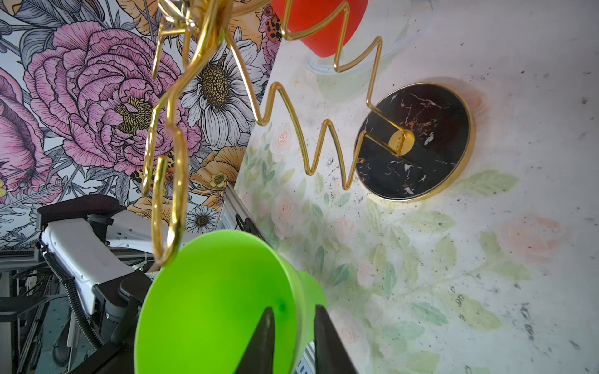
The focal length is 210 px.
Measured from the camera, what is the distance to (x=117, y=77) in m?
0.506

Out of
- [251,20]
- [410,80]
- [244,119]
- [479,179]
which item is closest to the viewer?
[479,179]

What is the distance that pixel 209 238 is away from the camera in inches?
4.69

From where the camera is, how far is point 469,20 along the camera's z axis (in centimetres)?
26.8

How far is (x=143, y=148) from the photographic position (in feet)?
1.964

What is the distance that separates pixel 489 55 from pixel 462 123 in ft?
0.280

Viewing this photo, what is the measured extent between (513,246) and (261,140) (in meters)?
0.567

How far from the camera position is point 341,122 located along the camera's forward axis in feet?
1.331

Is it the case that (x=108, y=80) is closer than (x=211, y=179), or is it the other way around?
(x=108, y=80)

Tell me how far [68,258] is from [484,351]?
21.16 inches

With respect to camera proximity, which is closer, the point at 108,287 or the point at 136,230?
the point at 108,287

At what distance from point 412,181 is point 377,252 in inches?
4.48

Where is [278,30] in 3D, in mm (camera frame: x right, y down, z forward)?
(-46, -489, 650)

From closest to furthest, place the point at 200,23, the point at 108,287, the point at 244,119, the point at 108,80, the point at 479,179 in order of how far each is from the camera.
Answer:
the point at 200,23 → the point at 479,179 → the point at 108,287 → the point at 108,80 → the point at 244,119

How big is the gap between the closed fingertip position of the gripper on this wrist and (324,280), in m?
0.325

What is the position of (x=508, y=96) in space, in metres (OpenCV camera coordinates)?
(0.238, -0.105, 0.232)

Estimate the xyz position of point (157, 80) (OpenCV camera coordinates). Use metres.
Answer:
(-0.356, -0.288, 0.548)

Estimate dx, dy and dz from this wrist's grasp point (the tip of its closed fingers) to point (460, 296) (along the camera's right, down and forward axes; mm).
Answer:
(197, 57, 151)

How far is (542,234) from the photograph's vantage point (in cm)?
20.4

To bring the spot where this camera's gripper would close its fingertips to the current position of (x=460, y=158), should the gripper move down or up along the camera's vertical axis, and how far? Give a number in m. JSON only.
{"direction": "up", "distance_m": 0.093}

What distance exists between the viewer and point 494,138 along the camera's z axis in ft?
0.778

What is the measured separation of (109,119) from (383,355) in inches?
29.75

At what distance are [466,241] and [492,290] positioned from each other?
0.168 ft

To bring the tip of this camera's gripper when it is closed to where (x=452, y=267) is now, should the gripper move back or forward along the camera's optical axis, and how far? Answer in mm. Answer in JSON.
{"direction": "forward", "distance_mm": 159}

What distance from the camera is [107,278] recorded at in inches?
11.43

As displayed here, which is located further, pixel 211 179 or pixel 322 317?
pixel 211 179

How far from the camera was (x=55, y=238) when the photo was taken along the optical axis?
316 mm
